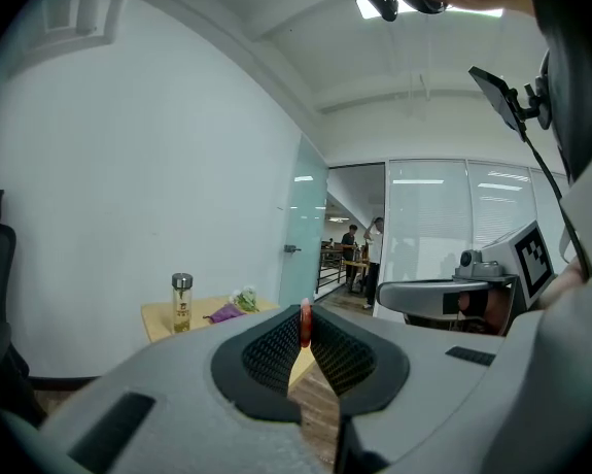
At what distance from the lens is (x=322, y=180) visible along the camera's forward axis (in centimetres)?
218.0

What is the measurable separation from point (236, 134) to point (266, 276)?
1.293m

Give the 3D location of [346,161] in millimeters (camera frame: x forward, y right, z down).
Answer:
(2122, 758, -1146)

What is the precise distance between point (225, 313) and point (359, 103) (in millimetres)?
3225

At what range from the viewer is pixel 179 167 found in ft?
2.552

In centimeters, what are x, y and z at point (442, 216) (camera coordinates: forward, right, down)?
(139.3, 171.7, -21.9)

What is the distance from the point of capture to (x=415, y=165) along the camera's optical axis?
158.4 cm

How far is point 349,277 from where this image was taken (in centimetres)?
369.1

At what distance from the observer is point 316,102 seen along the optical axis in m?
2.022

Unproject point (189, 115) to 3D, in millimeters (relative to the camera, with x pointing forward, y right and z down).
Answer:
(738, -703, -774)

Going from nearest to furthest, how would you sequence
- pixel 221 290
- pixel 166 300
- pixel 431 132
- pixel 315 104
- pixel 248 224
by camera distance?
pixel 166 300, pixel 221 290, pixel 248 224, pixel 431 132, pixel 315 104

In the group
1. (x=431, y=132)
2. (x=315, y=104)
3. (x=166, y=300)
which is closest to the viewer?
(x=166, y=300)

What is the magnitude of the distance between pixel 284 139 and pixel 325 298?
2.840 metres

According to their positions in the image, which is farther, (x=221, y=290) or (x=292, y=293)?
(x=292, y=293)

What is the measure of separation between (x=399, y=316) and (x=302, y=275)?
1302mm

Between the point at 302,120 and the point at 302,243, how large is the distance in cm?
191.2

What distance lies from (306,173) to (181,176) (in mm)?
1386

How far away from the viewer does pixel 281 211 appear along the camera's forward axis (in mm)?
1603

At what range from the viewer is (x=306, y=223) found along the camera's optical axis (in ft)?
6.226

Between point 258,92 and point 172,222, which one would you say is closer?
point 172,222

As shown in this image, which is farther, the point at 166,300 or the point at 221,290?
the point at 221,290

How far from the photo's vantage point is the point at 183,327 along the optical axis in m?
0.401

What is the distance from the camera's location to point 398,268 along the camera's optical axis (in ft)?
5.367
